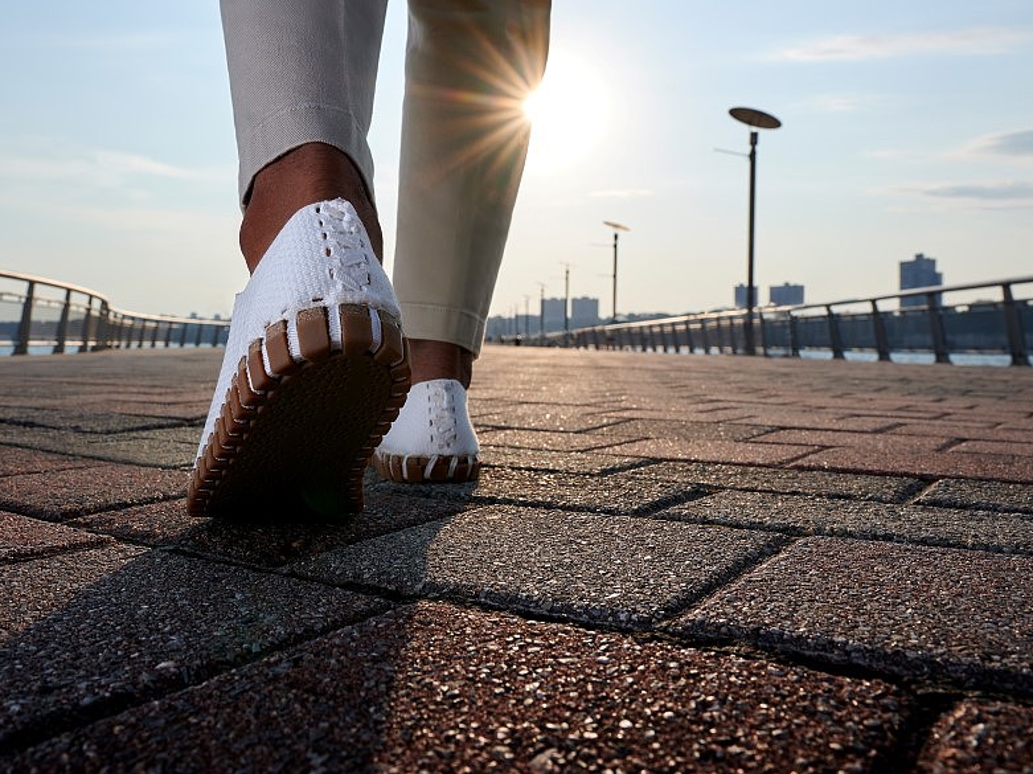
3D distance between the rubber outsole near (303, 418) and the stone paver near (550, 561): 14.3 cm
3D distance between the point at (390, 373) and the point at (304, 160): 13.1 cm
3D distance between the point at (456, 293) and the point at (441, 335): 3.5 cm
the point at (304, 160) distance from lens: 66.2 cm
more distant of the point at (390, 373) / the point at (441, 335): the point at (441, 335)
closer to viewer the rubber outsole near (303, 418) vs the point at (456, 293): the rubber outsole near (303, 418)
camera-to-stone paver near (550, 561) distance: 61.2 cm
